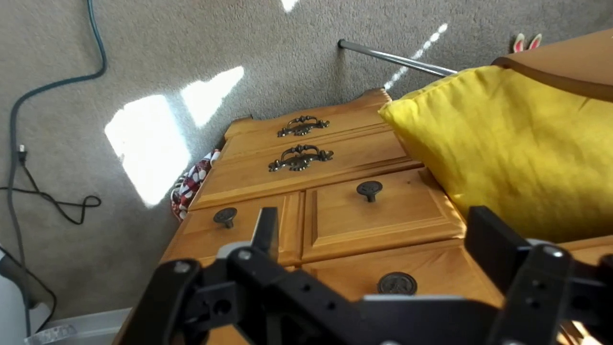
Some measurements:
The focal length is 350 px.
Give a pixel on the yellow cushion, and its distance along the optical axis in inches.
Answer: (x=517, y=158), 14.7 inches
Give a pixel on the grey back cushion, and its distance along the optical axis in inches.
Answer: Not in view.
